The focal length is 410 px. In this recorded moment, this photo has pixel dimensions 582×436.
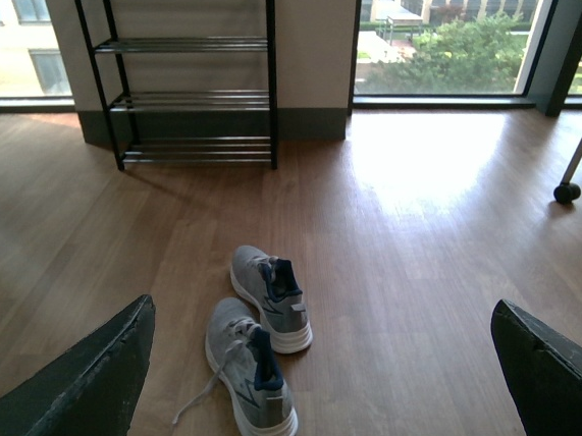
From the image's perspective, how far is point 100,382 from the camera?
7.5 centimetres

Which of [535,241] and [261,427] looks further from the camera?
[535,241]

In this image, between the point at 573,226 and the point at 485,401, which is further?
the point at 573,226

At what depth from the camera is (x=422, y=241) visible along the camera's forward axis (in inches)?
35.72

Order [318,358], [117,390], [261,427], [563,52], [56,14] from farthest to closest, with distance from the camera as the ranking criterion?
1. [563,52]
2. [56,14]
3. [318,358]
4. [261,427]
5. [117,390]

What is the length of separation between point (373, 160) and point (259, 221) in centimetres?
46.1

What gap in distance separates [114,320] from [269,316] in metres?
0.595

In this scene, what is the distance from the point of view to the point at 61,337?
2.266 ft

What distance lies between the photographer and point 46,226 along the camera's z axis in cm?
94.9

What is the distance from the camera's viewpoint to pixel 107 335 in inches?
3.18

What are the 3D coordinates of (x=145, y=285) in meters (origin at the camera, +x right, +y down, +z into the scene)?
(-0.285, 0.133, 0.792)

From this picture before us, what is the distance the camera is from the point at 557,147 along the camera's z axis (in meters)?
1.325

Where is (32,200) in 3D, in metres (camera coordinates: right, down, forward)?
(-0.674, -0.047, 1.047)

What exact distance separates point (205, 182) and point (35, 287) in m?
0.488

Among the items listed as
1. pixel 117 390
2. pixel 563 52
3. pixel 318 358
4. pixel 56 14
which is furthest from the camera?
pixel 563 52

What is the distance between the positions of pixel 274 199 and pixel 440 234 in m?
0.414

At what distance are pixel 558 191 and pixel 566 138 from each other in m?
0.467

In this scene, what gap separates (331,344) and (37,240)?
697mm

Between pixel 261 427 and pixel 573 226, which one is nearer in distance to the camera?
pixel 261 427

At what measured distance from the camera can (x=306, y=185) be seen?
1.112 metres

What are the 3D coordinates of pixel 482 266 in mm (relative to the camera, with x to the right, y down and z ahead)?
(400, 101, 843)

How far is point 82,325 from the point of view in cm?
71.1

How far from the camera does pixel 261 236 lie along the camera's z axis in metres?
0.917
